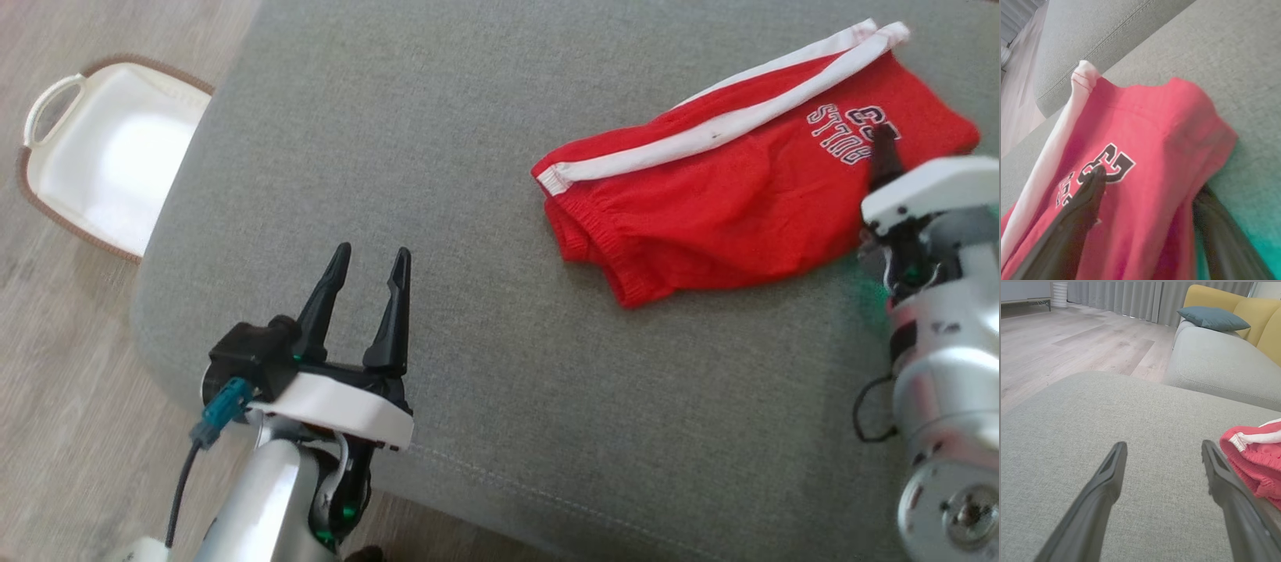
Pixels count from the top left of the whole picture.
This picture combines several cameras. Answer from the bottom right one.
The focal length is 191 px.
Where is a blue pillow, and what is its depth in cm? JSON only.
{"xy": [1211, 318], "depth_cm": 149.2}
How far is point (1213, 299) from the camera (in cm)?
239.0
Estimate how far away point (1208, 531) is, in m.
0.18
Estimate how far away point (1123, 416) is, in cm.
30.1
